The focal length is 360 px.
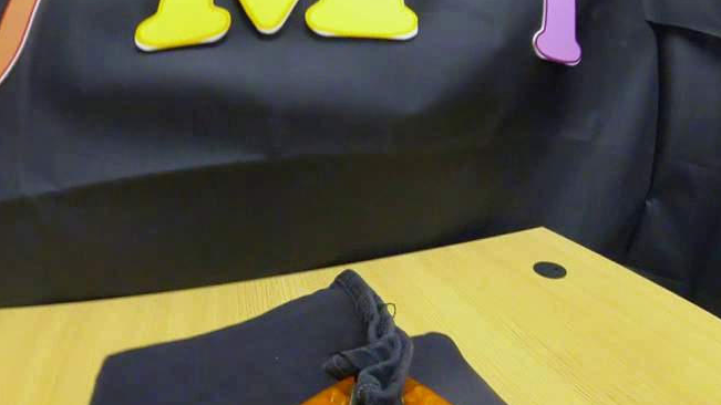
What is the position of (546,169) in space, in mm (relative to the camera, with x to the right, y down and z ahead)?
(318, -72, 551)

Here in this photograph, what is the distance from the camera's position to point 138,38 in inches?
10.56

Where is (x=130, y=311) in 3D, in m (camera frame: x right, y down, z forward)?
(-0.274, 0.133, 0.333)

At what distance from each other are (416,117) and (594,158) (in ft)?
1.44

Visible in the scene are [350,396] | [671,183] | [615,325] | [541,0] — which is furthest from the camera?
[671,183]

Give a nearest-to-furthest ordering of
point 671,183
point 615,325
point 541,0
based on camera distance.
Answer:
1. point 615,325
2. point 541,0
3. point 671,183

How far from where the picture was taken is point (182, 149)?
326mm

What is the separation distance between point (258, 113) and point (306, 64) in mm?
75

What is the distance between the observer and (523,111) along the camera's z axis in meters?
0.48

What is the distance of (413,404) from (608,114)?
2.401ft

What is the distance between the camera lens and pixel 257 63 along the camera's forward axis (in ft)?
1.06

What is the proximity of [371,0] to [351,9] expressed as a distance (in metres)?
0.03

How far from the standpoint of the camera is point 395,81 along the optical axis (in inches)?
15.10

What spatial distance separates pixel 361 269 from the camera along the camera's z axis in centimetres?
44.7

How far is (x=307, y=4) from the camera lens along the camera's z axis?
1.040 ft

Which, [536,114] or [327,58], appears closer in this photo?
[327,58]

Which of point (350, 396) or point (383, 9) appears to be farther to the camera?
point (383, 9)

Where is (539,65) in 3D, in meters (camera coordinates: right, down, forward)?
(0.268, -0.250, 0.462)

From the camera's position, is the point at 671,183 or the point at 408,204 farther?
the point at 671,183

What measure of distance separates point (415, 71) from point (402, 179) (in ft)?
0.50

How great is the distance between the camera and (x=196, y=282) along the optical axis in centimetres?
38.9

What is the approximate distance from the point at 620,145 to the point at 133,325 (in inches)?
36.02

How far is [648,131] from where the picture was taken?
626 millimetres
